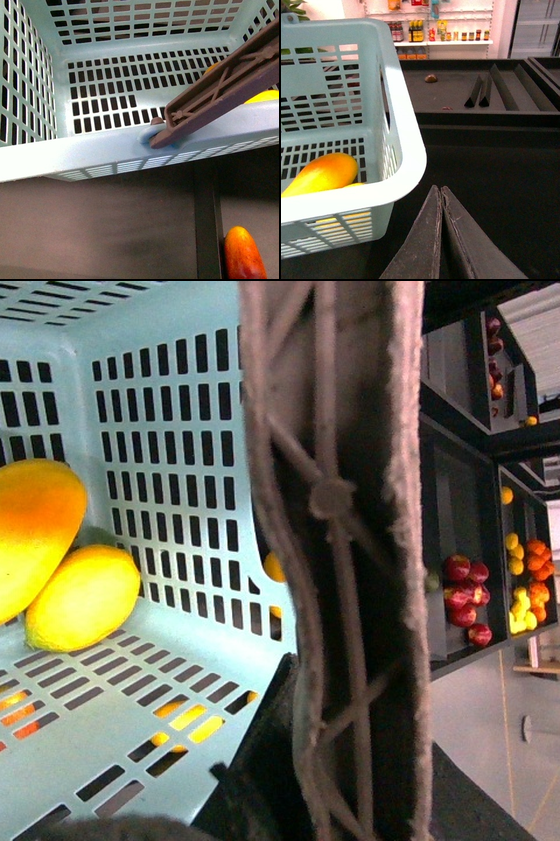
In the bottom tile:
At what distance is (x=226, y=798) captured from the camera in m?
0.057

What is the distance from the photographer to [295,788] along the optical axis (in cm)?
6.0

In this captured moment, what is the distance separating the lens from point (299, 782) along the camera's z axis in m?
0.058

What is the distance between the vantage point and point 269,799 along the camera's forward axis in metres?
0.058

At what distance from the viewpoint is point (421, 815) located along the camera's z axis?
0.055 m
